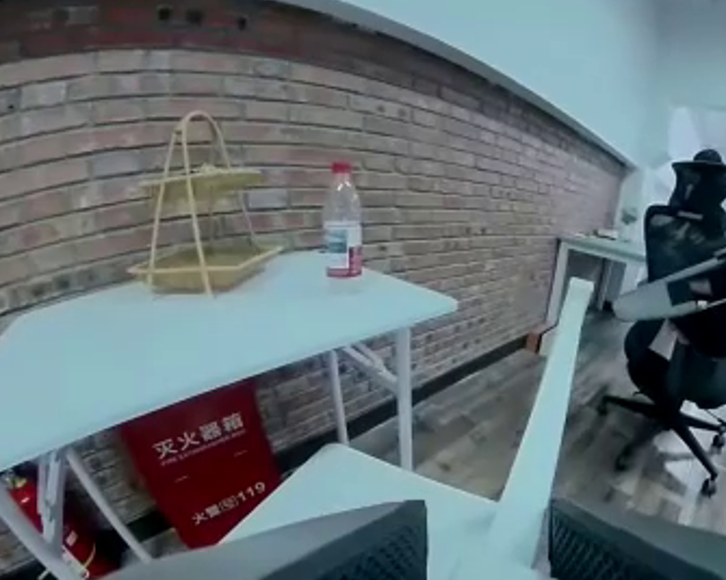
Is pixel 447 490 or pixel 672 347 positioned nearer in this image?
pixel 447 490

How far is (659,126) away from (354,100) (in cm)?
275.3

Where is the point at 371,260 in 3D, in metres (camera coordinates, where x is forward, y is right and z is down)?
(1.182, 0.028, -0.102)

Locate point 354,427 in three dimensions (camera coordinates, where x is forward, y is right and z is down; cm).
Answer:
(129.6, -5.7, 55.0)

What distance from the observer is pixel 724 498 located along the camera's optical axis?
577 millimetres

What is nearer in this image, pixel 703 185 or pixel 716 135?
pixel 703 185

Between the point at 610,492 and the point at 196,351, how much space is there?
50.81 inches

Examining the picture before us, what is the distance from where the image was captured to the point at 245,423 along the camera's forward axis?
836mm

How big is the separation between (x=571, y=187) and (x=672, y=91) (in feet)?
5.183

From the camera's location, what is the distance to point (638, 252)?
4.946ft

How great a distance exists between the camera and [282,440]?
3.727 feet

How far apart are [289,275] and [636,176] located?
9.954ft

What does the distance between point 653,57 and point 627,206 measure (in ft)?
4.548

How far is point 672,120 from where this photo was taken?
6.157 feet

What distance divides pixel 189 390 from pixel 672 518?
4.583 ft

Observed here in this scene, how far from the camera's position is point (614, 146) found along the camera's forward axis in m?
1.770

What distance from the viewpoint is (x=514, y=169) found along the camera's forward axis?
1472mm

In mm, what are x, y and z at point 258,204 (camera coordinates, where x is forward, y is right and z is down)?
(944, -288, -233)

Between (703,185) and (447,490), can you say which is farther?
(703,185)

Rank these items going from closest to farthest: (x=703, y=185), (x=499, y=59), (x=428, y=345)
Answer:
1. (x=703, y=185)
2. (x=499, y=59)
3. (x=428, y=345)

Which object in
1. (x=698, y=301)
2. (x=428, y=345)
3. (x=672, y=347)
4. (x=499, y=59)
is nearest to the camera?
(x=698, y=301)

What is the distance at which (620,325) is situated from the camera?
2255 millimetres

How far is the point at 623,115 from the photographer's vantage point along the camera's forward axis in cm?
174.6
